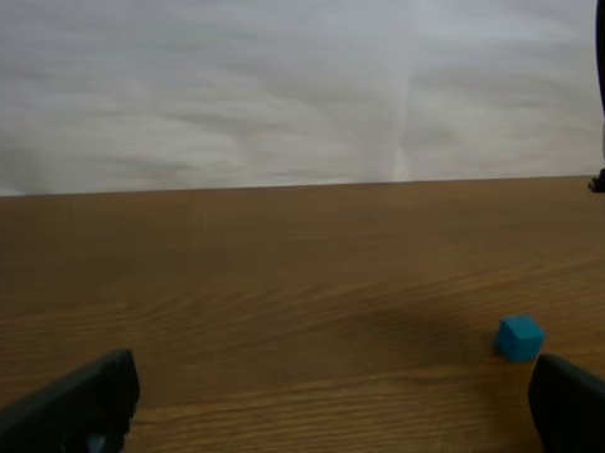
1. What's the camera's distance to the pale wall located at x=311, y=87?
23.2 inches.
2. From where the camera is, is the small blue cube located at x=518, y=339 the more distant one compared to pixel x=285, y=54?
No.
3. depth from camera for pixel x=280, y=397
12.1 inches.
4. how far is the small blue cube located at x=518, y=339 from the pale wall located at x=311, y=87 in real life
16.9 inches.
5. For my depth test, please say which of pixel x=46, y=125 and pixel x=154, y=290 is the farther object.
Pixel x=46, y=125.
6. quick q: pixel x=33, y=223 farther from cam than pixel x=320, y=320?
Yes.
